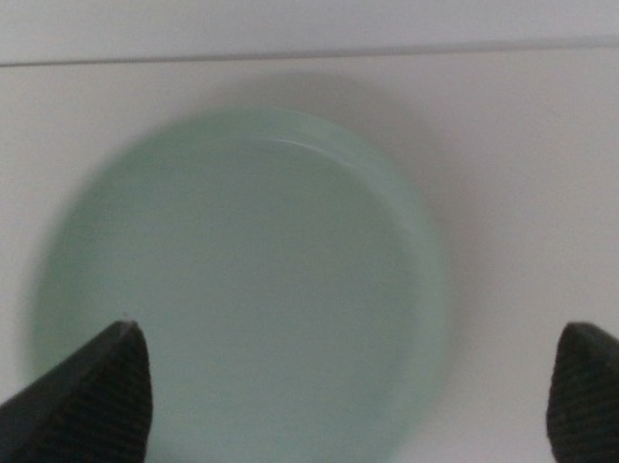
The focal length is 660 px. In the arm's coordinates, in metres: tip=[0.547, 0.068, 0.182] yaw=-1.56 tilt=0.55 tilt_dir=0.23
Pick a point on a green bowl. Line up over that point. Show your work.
Green bowl: pixel (248, 241)
Going straight down, the gripper lands at: (381, 342)
Offset right in the image: about -0.061 m
Offset up in the image: about 0.046 m
Image right, in the arm's axes = (cos(yaw), sin(yaw)) = (cos(-1.56), sin(-1.56)) = (0.011, -1.000)
Image up, in the arm's axes = (-sin(yaw), cos(yaw)) = (1.000, 0.011)
Move = offset right * image right + offset up * image up = -0.061 * (0.011, -1.000) + 0.046 * (1.000, 0.011) = (0.045, 0.062) m
Goal = tip + move = (0.547, 0.068) + (0.045, 0.062) = (0.592, 0.130) m
Distance to move = sqrt(0.045^2 + 0.062^2) = 0.077 m
Already lined up (within 0.02 m)? 0.077 >= 0.02, so no
